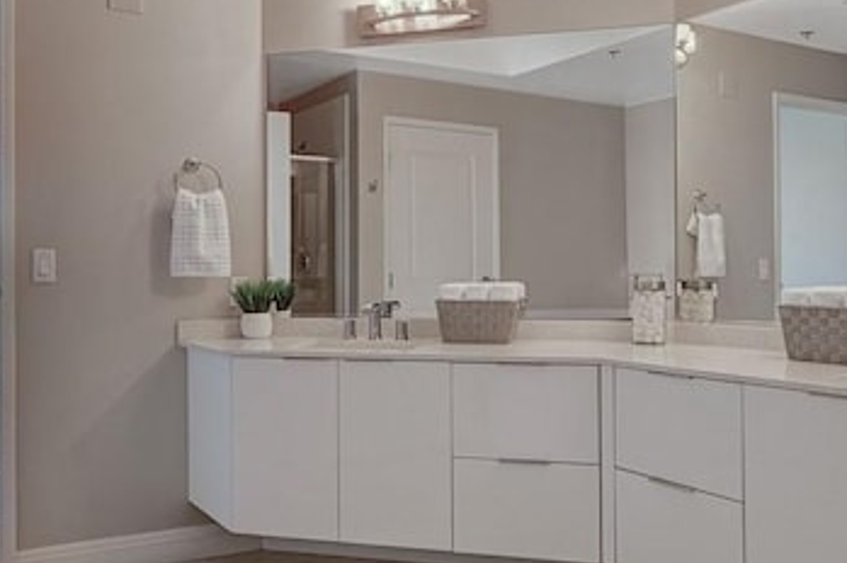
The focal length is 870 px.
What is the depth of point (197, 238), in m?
3.197
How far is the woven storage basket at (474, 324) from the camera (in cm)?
309.2
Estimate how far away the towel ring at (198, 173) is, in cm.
330.2
